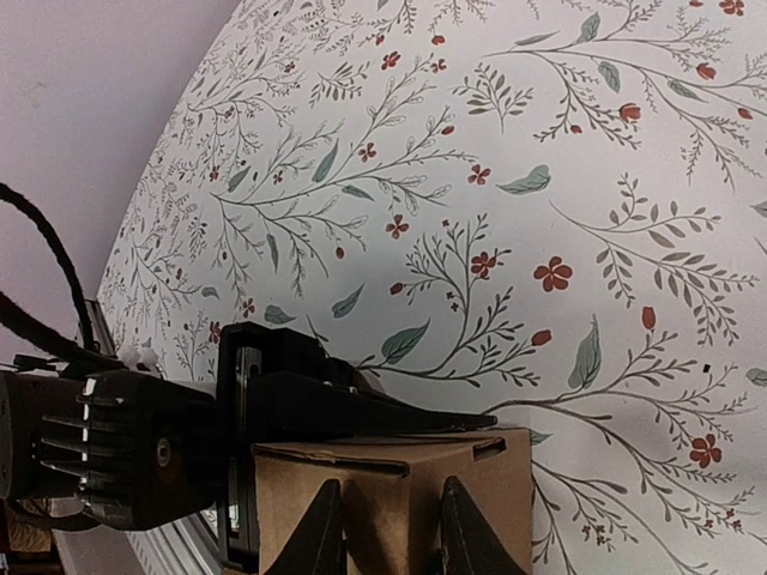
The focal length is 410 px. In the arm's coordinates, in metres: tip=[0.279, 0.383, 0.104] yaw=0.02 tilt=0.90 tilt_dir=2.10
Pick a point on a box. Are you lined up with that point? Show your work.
Box: at (392, 478)
Spot straight below the gripper: (390, 495)
Gap right in the image ≈ 0.005 m
Gap up in the image ≈ 0.007 m
Image right, in the arm's axes = (cos(yaw), sin(yaw)) = (cos(0.02), sin(0.02)) = (1.000, 0.020)
Image up, in the arm's axes = (-sin(yaw), cos(yaw)) = (-0.020, 1.000)
Move = gap right × image right + gap up × image up = 0.005 × (1.000, 0.020) + 0.007 × (-0.020, 1.000) = (0.005, 0.007) m
New position = tip + move = (0.279, 0.383) + (0.005, 0.007) = (0.284, 0.390) m
Length of the move = √(0.005² + 0.007²) = 0.009 m
Lined up (within 0.02 m)? 0.009 < 0.02, so yes
